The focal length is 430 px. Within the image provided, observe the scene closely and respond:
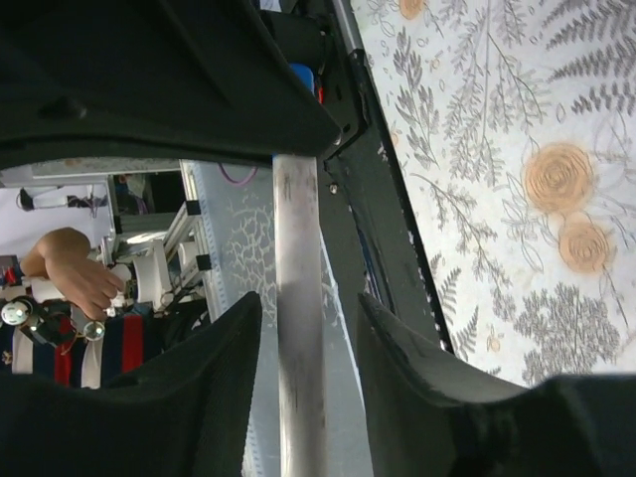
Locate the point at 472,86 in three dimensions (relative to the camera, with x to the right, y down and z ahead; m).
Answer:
(0.102, -0.100, 0.285)

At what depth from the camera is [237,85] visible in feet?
0.41

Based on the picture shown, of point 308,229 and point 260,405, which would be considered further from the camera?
point 260,405

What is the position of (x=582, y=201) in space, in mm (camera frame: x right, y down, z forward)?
(144, -20, 235)

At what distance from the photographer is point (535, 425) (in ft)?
0.12

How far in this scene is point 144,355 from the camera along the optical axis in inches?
38.74

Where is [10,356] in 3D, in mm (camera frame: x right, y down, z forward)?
(-700, 268, 952)

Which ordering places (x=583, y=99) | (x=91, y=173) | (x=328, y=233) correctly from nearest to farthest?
1. (x=583, y=99)
2. (x=328, y=233)
3. (x=91, y=173)

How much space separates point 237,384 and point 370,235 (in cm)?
30.3

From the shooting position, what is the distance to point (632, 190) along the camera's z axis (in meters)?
0.21

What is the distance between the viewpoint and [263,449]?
655 millimetres

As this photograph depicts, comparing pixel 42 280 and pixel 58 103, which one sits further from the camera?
pixel 42 280

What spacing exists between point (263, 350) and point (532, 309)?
0.42 meters

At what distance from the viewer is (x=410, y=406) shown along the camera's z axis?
6.5 centimetres

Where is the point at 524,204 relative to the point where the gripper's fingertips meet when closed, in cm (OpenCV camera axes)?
(12.9, -4.1, 11.4)

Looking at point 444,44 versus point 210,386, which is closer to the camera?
point 210,386

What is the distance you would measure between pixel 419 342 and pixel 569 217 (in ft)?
0.62

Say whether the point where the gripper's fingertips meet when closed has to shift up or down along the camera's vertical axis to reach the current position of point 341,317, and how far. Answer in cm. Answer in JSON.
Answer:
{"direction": "down", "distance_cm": 6.1}

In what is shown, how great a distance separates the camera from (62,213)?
294.7cm

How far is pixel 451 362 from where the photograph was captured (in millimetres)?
84

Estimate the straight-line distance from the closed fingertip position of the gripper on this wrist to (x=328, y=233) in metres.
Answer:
0.29

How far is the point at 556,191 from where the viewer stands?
246 millimetres

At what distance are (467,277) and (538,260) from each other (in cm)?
5.4

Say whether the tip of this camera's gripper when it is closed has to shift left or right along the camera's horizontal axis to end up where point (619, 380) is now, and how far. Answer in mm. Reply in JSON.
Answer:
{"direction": "right", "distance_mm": 27}

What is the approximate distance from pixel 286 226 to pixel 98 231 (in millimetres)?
3209

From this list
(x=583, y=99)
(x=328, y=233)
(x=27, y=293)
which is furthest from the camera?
(x=27, y=293)
